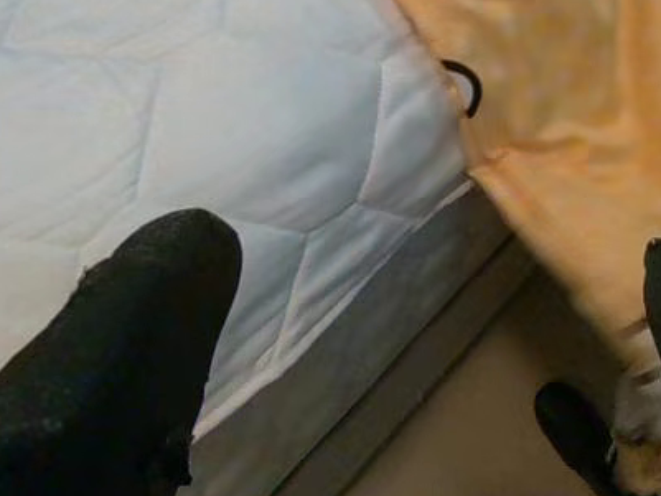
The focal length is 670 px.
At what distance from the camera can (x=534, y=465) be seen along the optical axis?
0.843 metres

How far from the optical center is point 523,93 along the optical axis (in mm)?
398

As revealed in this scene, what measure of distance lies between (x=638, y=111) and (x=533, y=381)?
0.532 m

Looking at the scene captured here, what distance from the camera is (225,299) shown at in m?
0.100

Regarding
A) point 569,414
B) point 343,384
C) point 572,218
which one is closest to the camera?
point 572,218

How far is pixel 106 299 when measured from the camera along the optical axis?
76mm

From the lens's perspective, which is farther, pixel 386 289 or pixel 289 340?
pixel 386 289

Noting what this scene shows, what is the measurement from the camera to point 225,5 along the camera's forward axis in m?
0.373

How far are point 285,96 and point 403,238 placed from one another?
0.116 meters

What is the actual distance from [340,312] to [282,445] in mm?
154

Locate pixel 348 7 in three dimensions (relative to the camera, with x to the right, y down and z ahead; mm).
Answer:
(10, -137, 375)

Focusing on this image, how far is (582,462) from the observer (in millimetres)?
826

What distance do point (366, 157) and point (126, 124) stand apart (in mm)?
128

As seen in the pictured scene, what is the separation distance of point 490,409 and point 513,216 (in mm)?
522

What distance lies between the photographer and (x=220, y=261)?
9.7 cm

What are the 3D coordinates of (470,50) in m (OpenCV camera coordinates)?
(0.080, -0.113, 0.375)

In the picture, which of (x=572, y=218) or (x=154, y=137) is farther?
(x=572, y=218)

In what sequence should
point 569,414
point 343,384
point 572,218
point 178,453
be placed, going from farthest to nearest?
point 569,414
point 343,384
point 572,218
point 178,453

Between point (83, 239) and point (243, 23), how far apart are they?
5.65 inches

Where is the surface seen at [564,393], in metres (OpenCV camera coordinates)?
(0.300, 0.186, 0.855)

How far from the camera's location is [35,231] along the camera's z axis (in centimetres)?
33.0

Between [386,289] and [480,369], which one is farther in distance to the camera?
[480,369]

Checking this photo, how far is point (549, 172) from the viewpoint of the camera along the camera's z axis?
0.409 metres
